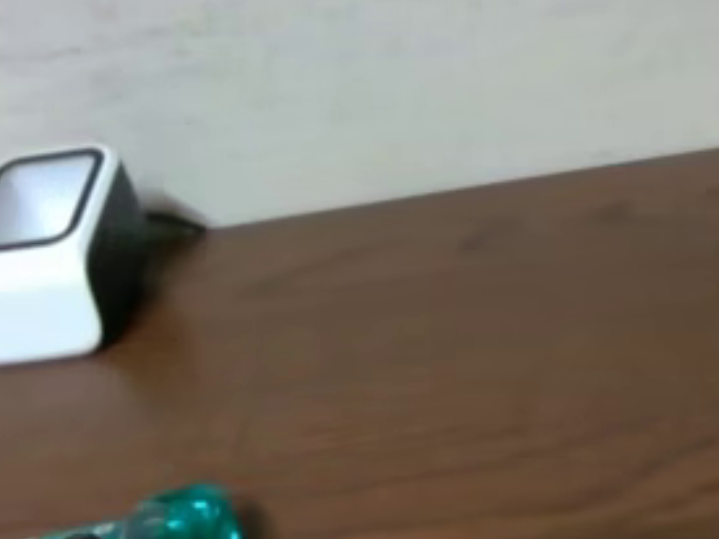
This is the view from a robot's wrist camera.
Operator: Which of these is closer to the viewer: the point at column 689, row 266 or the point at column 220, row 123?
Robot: The point at column 689, row 266
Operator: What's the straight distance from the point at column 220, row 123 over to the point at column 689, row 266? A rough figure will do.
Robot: 32cm
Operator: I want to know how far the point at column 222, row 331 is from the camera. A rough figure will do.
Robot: 50cm
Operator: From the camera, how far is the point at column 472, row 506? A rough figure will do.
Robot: 33cm
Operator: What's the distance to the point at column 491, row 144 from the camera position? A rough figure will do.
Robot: 58cm
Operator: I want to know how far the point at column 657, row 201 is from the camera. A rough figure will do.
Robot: 51cm
